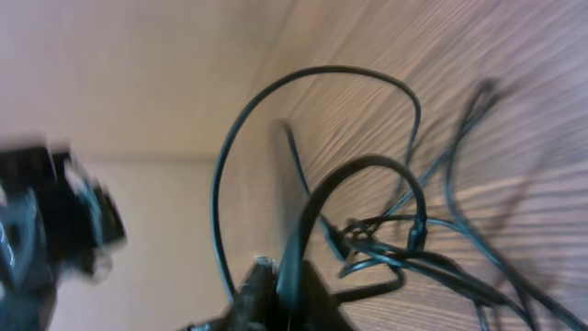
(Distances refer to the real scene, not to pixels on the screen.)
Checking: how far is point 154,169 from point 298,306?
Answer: 112.4 cm
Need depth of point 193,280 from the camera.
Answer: 100.0 cm
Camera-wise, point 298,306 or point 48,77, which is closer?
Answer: point 298,306
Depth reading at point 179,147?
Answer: 104.0 cm
